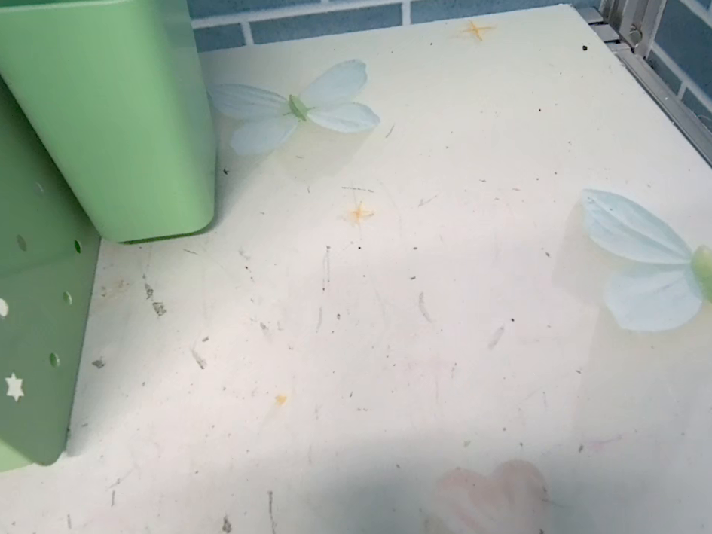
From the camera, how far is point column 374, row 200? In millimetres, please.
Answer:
271 mm.
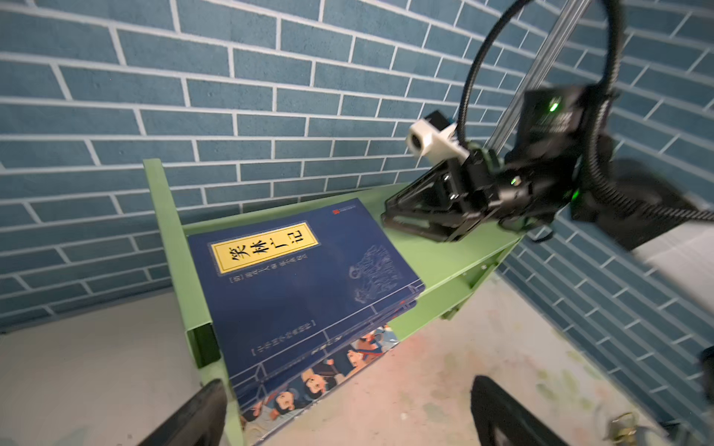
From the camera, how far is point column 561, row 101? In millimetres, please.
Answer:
218 mm.
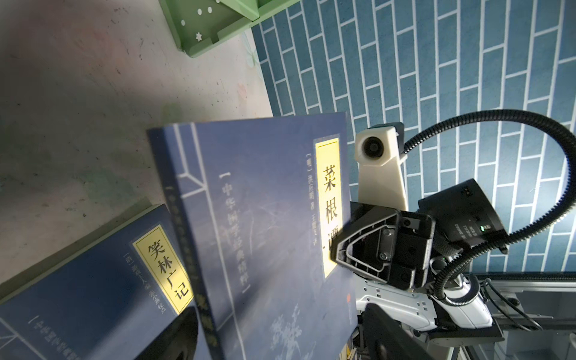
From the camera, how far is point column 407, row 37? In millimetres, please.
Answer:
492 mm.
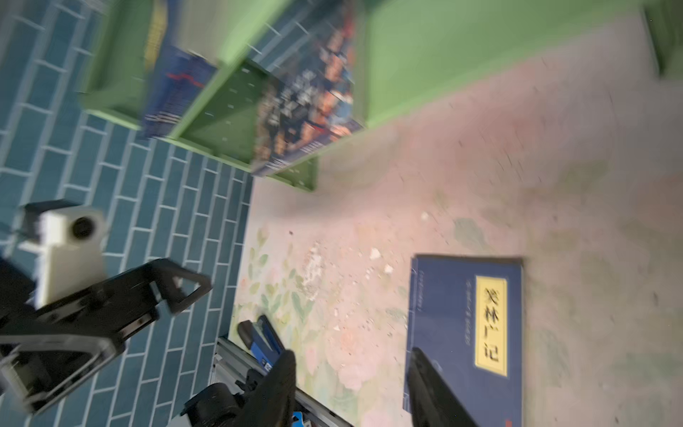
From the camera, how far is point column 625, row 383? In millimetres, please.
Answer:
204 mm.
